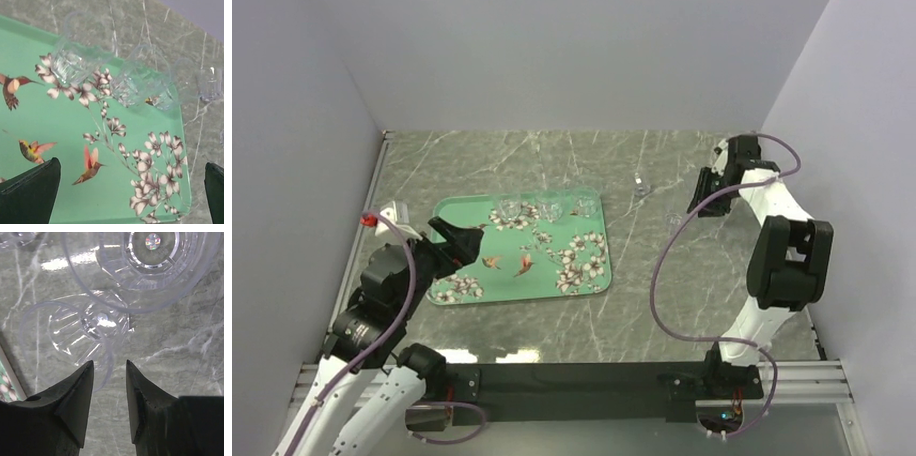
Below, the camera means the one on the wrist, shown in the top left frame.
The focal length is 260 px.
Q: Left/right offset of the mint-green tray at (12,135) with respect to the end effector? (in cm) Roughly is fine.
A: 17 cm to the left
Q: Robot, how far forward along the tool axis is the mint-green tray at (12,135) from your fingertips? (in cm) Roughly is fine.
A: 14 cm
